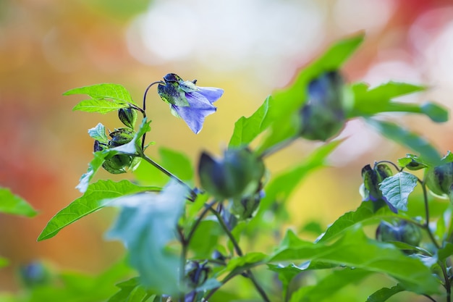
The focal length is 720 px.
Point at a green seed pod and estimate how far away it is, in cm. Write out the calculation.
Position in the image: (231, 174)
Edge pixels: (200, 177), (263, 171)
Apparent size = √((263 − 200)² + (177 − 171)²) = 63 px
True size ≈ 2.5 cm
Depth = focal length × true size / apparent size = 720 × 2.5 / 63 = 28.6 cm
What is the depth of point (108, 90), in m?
0.351
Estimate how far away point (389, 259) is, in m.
0.297
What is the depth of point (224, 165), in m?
0.283
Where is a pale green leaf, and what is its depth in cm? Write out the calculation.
Position in the image: (90, 204)
Edge pixels: (37, 237), (155, 187)
Apparent size = √((155 − 37)² + (237 − 187)²) = 128 px
True size ≈ 6.2 cm
Depth = focal length × true size / apparent size = 720 × 6.2 / 128 = 34.9 cm
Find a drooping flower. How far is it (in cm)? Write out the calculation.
Position in the image: (189, 100)
Edge pixels: (159, 84), (212, 113)
Apparent size = √((212 − 159)² + (113 − 84)²) = 60 px
True size ≈ 3.0 cm
Depth = focal length × true size / apparent size = 720 × 3.0 / 60 = 36.0 cm
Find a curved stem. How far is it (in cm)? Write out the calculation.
Position in the image: (428, 214)
Edge pixels: (419, 178), (437, 248)
Apparent size = √((437 − 419)² + (248 − 178)²) = 72 px
True size ≈ 3.6 cm
Depth = focal length × true size / apparent size = 720 × 3.6 / 72 = 36.0 cm
